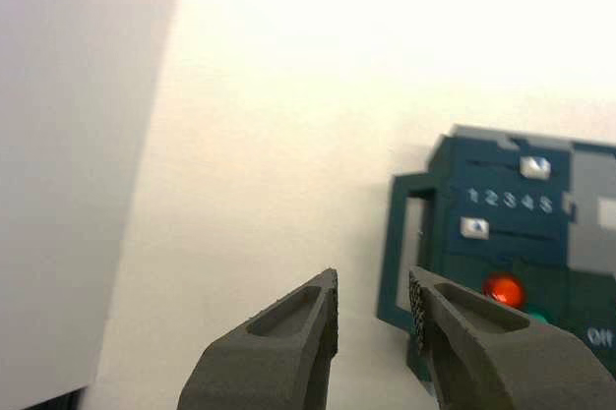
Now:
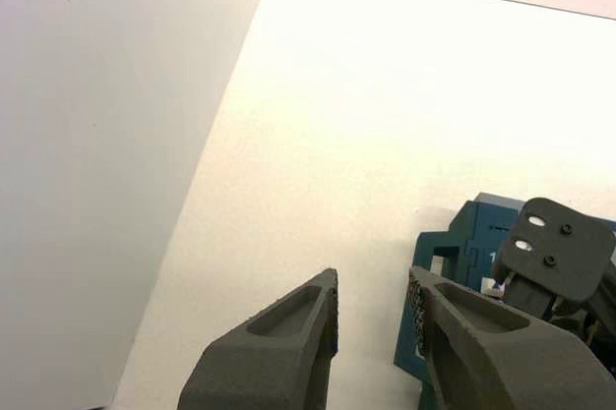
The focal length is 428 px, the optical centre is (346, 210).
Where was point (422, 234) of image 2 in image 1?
[397, 177]
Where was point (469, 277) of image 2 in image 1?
[449, 219]
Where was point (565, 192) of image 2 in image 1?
[549, 112]
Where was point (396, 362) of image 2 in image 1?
[379, 315]
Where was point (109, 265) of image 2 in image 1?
[56, 245]
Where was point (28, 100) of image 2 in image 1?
out of view
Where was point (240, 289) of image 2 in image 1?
[210, 252]
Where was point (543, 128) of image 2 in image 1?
[524, 44]
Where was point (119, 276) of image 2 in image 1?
[72, 255]
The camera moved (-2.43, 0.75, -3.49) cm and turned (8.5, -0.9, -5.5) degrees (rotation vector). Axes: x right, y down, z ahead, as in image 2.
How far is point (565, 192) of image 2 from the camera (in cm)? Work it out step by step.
Match in image 1: (549, 112)
Lens distortion: small
Without the rotation = (549, 112) rotated by (-8.5, 0.9, 5.5) degrees = (559, 196)
Shift in x = 559 - 565 = -6 px, too small to triangulate
Estimated depth ≈ 49.3 cm
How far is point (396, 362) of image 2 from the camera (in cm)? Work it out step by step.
Match in image 1: (379, 315)
Lens distortion: small
Without the rotation = (379, 315) rotated by (-8.5, 0.9, 5.5) degrees = (374, 389)
Shift in y = 389 - 362 = 27 px
Pixels from centre = 389 - 210 = 179 px
Depth = (focal length · move down - pixels from centre · move ahead) / shift = (428 · 0.75 - 179 · (-3.49)) / 27 = (321 - (-624.71)) / 27 = 945.71 / 27 = 35.0 cm
